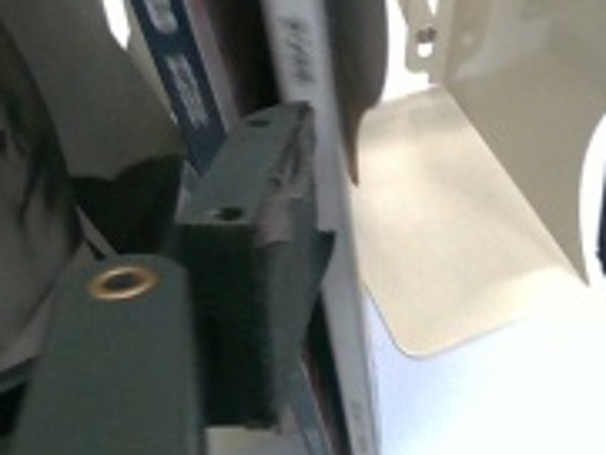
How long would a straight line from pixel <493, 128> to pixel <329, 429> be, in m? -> 0.178 meters
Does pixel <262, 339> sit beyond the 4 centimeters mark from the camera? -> yes
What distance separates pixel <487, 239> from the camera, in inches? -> 12.0 inches
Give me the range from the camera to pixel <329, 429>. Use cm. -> 20.3 centimeters
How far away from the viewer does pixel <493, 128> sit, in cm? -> 32.5 centimeters
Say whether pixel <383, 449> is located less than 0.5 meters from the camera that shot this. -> yes
